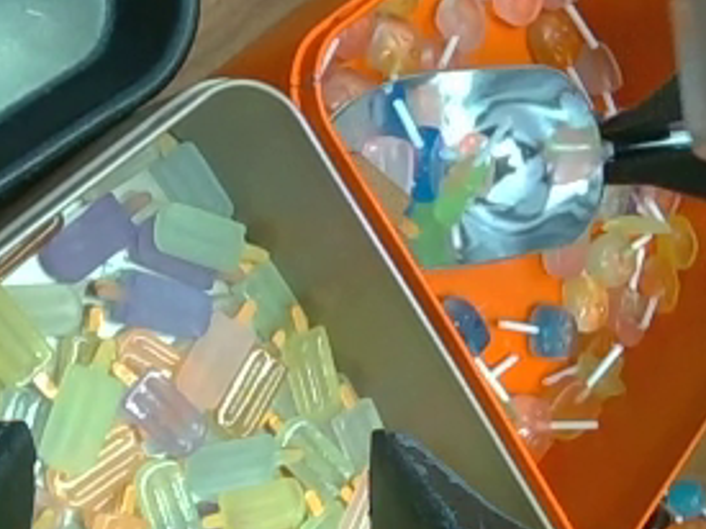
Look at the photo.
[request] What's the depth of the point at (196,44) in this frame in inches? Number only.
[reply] 11.7
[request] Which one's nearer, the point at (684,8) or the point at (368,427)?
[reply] point at (684,8)
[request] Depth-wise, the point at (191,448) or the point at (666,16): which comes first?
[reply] point at (191,448)
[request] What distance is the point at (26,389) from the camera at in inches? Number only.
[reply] 9.8
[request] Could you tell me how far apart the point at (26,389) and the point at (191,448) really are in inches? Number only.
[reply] 2.0
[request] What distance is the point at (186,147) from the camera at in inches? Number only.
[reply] 11.3
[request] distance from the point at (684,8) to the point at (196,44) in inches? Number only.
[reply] 5.7
